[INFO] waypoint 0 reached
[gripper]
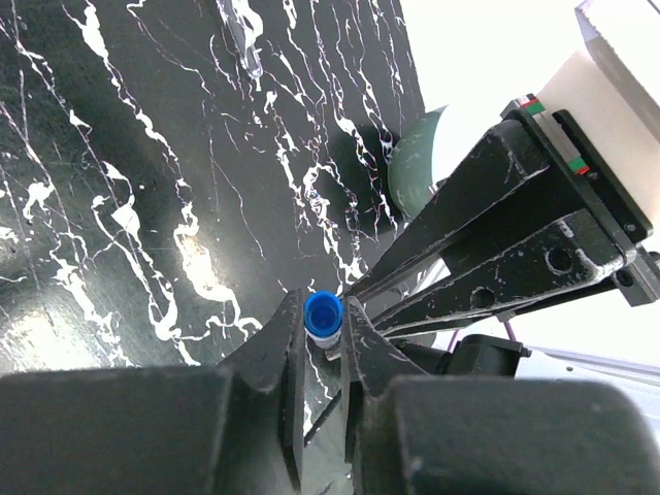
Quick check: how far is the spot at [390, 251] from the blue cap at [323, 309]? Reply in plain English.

They're about 54 millimeters apart.

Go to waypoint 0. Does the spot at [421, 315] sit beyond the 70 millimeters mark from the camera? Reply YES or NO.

YES.

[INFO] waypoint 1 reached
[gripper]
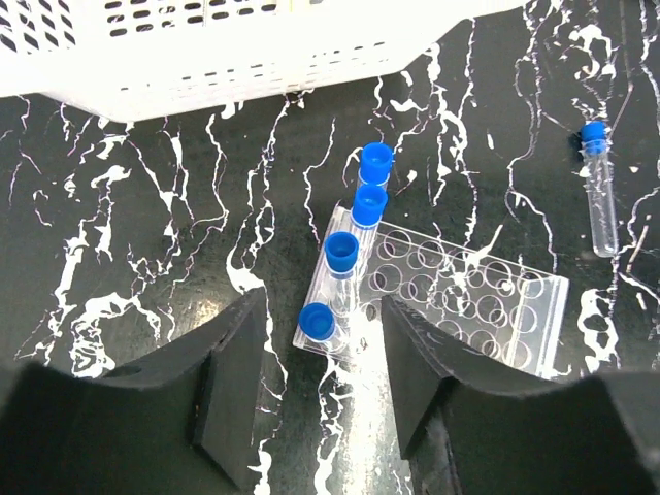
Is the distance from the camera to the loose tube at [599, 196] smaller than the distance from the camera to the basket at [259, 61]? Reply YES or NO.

NO.

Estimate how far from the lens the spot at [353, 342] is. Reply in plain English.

234 millimeters from the camera.

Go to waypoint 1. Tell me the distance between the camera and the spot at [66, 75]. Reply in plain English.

136 millimeters from the camera.

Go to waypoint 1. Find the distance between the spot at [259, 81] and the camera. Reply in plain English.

215 millimeters.

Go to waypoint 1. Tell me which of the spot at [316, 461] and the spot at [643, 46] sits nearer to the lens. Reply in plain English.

The spot at [316, 461] is in front.

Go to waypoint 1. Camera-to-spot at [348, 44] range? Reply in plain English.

I'd say 151 millimeters.

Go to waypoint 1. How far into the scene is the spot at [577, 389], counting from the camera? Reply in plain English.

Looks like 40 millimeters.

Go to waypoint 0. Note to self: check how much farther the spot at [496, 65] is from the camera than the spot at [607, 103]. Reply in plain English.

The spot at [496, 65] is farther by 413 millimeters.

